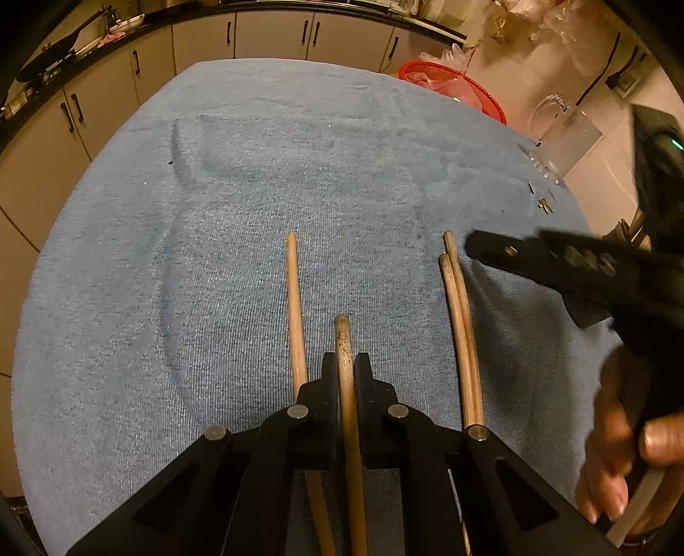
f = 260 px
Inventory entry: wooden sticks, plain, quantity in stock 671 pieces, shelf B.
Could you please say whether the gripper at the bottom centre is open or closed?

Closed on a stick

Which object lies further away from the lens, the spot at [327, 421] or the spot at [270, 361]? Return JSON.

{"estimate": "spot at [270, 361]"}

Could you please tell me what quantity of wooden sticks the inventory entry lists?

The entry lists 671 pieces in stock.

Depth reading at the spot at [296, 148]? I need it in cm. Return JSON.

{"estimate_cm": 18.0}

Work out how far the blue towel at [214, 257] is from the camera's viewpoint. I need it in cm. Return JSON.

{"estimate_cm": 13.1}

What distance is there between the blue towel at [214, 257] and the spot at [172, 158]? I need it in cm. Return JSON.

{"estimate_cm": 10.7}

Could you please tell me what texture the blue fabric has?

Fine, ribbed lines

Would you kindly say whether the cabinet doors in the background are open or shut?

The cabinet doors are shut.

